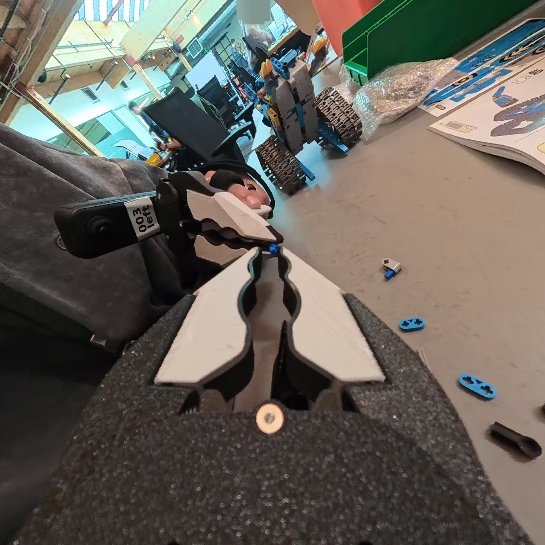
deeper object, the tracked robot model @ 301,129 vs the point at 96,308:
the tracked robot model @ 301,129
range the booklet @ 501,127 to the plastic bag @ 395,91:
7 inches
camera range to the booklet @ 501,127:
9 inches
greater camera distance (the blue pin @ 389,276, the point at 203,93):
the point at 203,93
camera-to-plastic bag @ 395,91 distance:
13 inches
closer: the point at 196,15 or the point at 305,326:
the point at 305,326
